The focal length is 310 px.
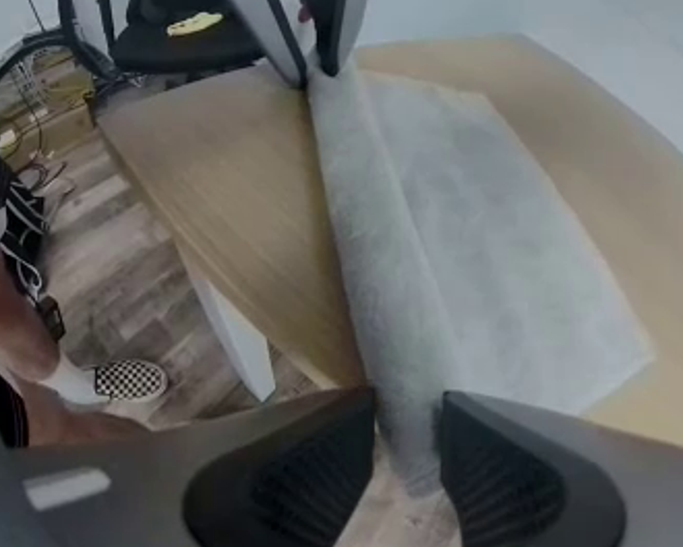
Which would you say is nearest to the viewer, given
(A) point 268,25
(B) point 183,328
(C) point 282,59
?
(A) point 268,25

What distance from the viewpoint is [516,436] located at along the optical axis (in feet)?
0.22

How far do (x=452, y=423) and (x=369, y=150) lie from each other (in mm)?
133

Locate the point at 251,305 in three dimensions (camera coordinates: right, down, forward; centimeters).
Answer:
(-3.7, 1.3, 13.0)

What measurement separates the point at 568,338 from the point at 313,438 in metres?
0.14

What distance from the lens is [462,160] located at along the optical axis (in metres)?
0.21

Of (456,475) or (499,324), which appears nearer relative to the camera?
(456,475)

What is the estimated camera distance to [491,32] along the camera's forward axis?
0.70 meters

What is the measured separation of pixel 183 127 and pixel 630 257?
35.2 centimetres

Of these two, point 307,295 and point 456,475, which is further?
point 307,295

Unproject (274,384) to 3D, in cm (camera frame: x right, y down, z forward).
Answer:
(-16.8, 26.9, 76.3)

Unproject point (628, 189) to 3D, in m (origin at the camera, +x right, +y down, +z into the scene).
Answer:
(0.342, -0.097, 0.269)

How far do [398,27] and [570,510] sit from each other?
1241 mm

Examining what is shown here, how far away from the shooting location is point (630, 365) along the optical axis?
0.457 ft

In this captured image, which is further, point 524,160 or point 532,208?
point 524,160

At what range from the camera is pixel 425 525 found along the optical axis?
68.7 cm

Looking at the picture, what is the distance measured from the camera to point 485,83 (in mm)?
316

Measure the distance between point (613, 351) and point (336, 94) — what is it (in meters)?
0.25

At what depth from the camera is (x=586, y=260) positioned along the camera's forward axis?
17.9 centimetres

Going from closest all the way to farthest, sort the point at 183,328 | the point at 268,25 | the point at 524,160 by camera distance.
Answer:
1. the point at 268,25
2. the point at 524,160
3. the point at 183,328

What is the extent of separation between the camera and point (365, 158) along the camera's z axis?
155 millimetres

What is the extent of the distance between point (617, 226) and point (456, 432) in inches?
10.64

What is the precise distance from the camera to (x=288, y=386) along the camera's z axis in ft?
2.69
